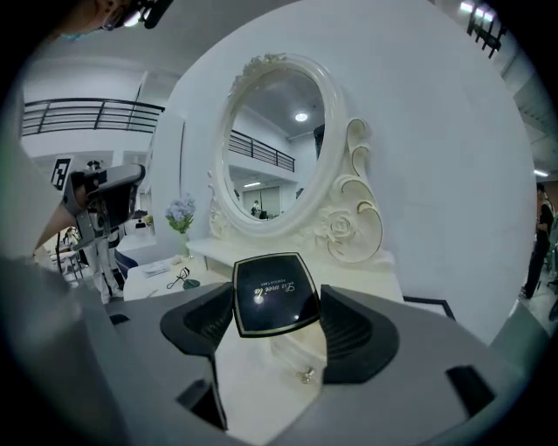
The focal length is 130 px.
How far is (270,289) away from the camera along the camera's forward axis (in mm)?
86

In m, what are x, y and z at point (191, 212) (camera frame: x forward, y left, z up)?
(0.572, 0.426, 0.050)

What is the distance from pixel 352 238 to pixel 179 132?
4.918 ft

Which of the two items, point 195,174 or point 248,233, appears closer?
point 248,233

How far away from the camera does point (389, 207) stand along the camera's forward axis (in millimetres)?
214

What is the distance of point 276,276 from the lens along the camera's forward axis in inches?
3.64

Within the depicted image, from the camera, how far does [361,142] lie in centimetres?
21.2

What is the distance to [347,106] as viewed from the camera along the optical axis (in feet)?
0.69

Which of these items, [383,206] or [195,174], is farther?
[195,174]

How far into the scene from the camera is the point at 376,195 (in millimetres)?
223

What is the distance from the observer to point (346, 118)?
8.42 inches

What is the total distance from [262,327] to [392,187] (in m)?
0.30

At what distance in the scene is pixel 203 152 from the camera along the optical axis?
647 mm

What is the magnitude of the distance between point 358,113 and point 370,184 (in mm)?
160

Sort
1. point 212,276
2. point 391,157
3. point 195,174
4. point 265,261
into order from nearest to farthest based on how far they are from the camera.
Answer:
point 265,261 < point 391,157 < point 212,276 < point 195,174

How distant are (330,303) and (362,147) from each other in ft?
0.91

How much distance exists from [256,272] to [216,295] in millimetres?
35

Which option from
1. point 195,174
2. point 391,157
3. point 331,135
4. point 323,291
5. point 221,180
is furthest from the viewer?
point 195,174

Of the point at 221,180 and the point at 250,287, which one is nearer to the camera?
the point at 250,287

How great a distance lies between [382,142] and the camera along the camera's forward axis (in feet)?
0.64

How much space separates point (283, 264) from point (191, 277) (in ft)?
1.56

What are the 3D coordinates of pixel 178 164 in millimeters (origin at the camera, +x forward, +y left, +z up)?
(928, 880, 509)

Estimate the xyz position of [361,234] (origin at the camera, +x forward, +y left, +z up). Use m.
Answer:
(0.241, -0.168, -0.024)
